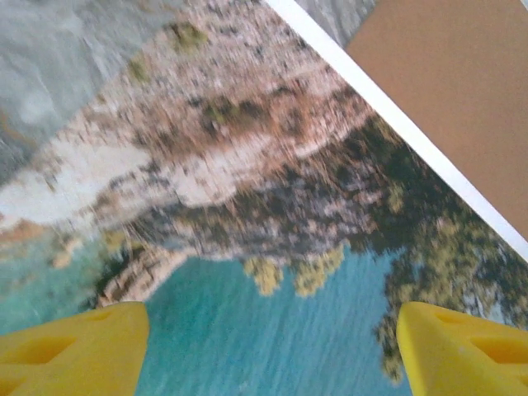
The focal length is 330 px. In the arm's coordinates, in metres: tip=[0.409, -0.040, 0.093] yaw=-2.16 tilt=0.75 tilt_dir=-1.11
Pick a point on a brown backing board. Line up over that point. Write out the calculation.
Brown backing board: pixel (448, 59)
Going straight down, the gripper lands at: (211, 294)
Error right in the picture ≈ 0.185 m
Error up in the picture ≈ 0.173 m
Picture right, in the arm's axes = (cos(yaw), sin(yaw)) = (cos(-2.16), sin(-2.16)) = (-0.556, -0.831)
Picture up, in the arm's axes = (-sin(yaw), cos(yaw)) = (0.831, -0.556)
Move = error right × picture right + error up × picture up = 0.185 × (-0.556, -0.831) + 0.173 × (0.831, -0.556) = (0.041, -0.250) m
Goal = tip + move = (0.409, -0.040) + (0.041, -0.250) = (0.450, -0.290) m
Distance to move = √(0.041² + (-0.250)²) = 0.253 m
Lined up to begin with (within 0.02 m)? 0.253 ≥ 0.02, so no
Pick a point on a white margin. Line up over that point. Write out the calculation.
White margin: pixel (305, 20)
Going straight down, the gripper lands at: (211, 294)
Error right in the picture ≈ 0.053 m
Error up in the picture ≈ 0.165 m
Picture right, in the arm's axes = (cos(yaw), sin(yaw)) = (cos(-2.16), sin(-2.16)) = (-0.556, -0.831)
Picture up, in the arm's axes = (-sin(yaw), cos(yaw)) = (0.831, -0.556)
Move = error right × picture right + error up × picture up = 0.053 × (-0.556, -0.831) + 0.165 × (0.831, -0.556) = (0.108, -0.136) m
Goal = tip + move = (0.409, -0.040) + (0.108, -0.136) = (0.517, -0.176) m
Distance to move = √(0.108² + (-0.136)²) = 0.174 m
Lined up to begin with (within 0.02 m)? 0.174 ≥ 0.02, so no
